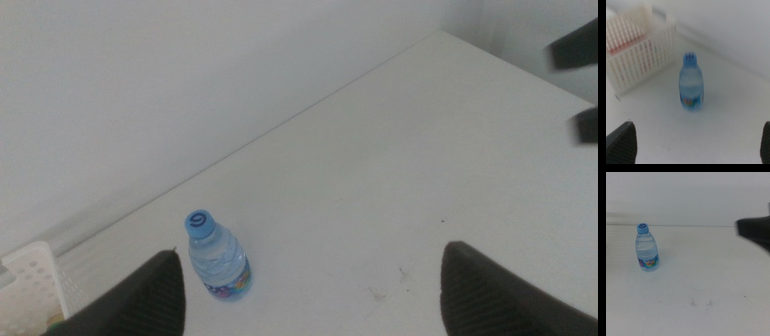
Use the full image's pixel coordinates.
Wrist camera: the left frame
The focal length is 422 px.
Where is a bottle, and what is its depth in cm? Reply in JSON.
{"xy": [217, 269], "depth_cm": 52.0}
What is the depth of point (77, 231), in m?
0.674
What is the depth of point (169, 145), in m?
0.677
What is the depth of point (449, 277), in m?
0.112
